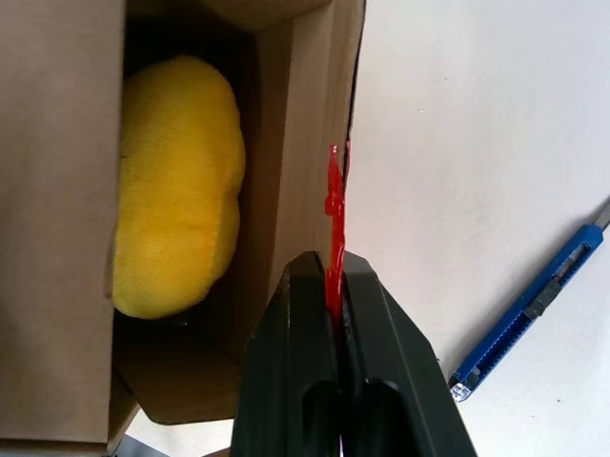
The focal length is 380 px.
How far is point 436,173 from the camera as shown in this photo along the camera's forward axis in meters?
0.195

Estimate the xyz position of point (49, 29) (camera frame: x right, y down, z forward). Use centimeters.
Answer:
(-4.3, -3.4, 6.5)

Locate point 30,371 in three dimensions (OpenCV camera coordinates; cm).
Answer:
(-5.3, 3.0, 7.4)

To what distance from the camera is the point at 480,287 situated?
20.1cm

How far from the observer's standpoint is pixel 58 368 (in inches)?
2.96

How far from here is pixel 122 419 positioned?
0.280 feet

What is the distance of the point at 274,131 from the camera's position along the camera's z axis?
0.124 metres

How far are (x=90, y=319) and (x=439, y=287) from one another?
174 mm

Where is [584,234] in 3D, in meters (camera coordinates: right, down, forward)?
(0.155, 0.006, 0.194)

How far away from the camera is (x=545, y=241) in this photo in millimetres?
201

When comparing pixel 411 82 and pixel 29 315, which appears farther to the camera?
pixel 411 82

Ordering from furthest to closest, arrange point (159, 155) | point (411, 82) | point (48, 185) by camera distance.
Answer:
point (411, 82), point (159, 155), point (48, 185)

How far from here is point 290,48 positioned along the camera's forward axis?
118 mm

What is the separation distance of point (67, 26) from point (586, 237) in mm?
238

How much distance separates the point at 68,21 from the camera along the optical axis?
65 mm

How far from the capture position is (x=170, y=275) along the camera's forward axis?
0.117 metres

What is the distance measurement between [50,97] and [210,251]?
0.067 m

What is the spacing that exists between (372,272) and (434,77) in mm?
154

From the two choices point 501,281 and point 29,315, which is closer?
point 29,315

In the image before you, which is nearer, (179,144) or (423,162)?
(179,144)

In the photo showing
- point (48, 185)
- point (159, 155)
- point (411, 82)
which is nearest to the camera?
point (48, 185)

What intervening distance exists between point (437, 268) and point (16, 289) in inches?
7.19

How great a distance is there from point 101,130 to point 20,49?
19 mm
